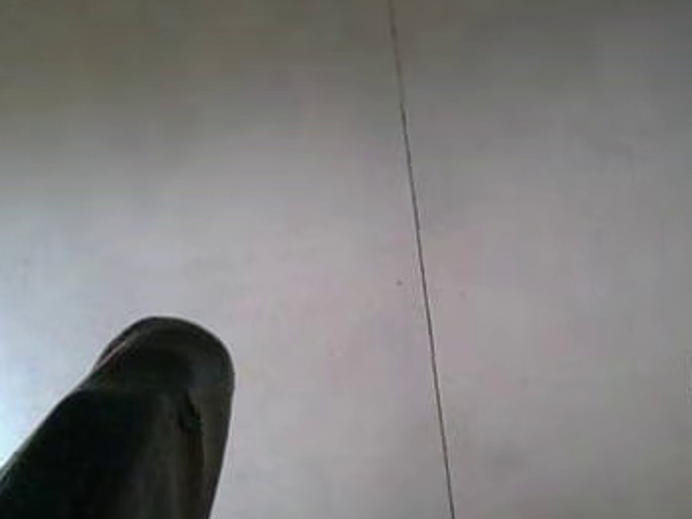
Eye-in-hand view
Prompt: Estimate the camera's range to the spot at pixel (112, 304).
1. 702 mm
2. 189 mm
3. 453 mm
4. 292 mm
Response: 1

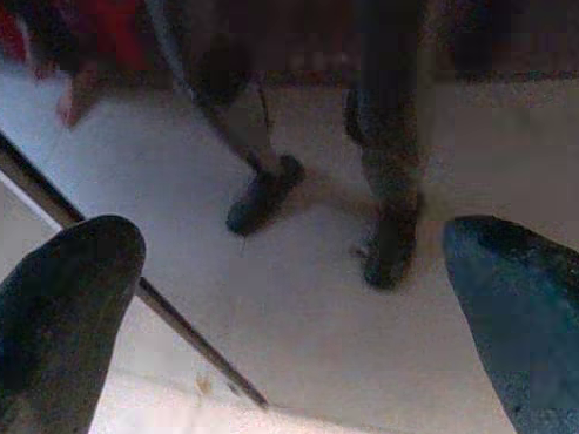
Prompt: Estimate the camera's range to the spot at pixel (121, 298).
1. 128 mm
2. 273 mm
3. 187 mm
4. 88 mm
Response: 4

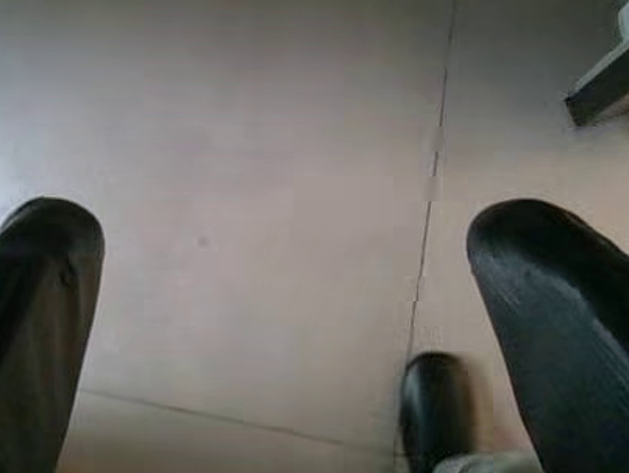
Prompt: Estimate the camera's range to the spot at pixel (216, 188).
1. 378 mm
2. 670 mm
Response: 2

